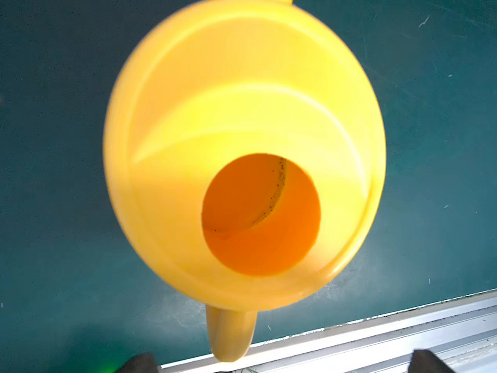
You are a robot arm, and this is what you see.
Operator: At which pixel can you see a yellow watering can, and how far away, in mm?
Robot: 237,112, 67 mm
